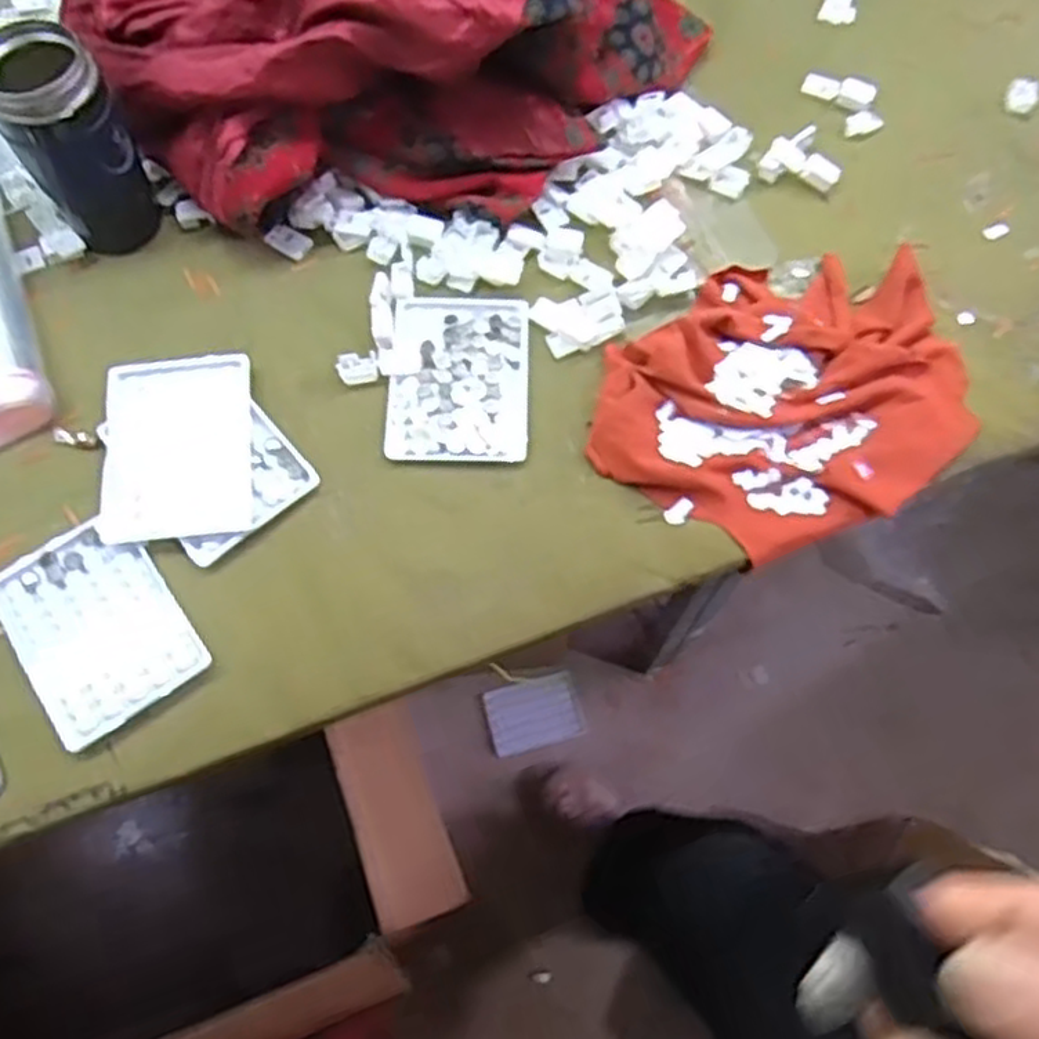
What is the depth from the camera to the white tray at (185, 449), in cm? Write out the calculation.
Edges: (176, 359), (176, 539)
Real size parallel to the image plane ≈ 12.0 cm
Size in pixels = 539 − 359 = 180 px
Focal length ≈ 910 px
Depth = focal length × real size ÷ size in pixels = 910 × 12.0 ÷ 180 = 60.7 cm
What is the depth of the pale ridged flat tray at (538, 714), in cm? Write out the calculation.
Edges: (487, 728), (577, 700)
Real size parallel to the image plane ≈ 13.3 cm
Size in pixels = √((577 − 487)² + (728 − 700)²) = 94 px
Depth = focal length × real size ÷ size in pixels = 910 × 13.3 ÷ 94 = 128.8 cm
